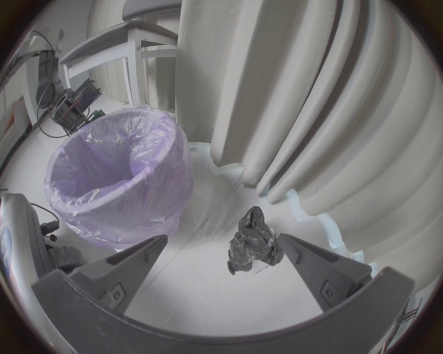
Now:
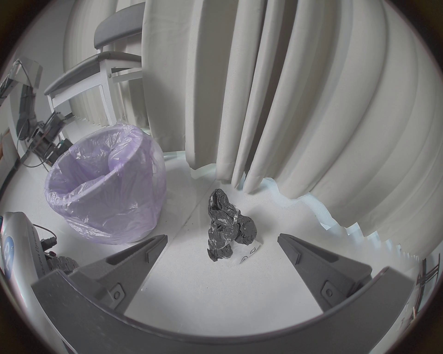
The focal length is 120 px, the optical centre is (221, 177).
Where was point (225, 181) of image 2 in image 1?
[249, 186]
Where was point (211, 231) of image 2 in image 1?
[235, 244]
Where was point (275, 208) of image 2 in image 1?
[293, 223]
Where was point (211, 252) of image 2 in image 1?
[231, 265]
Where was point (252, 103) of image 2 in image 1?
[306, 114]
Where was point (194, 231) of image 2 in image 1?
[210, 235]
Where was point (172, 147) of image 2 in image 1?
[197, 137]
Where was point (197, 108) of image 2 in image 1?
[237, 103]
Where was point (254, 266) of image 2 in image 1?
[264, 279]
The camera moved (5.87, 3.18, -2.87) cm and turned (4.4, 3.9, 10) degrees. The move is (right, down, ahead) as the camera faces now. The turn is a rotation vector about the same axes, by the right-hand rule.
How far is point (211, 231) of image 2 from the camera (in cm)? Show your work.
Same point in image 1: (235, 244)
Lens distortion: too large to triangulate
Depth by eye ≈ 23.4 cm
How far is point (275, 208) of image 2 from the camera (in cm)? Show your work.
Same point in image 1: (293, 223)
Lens distortion: too large to triangulate
Depth by eye ≈ 39.7 cm
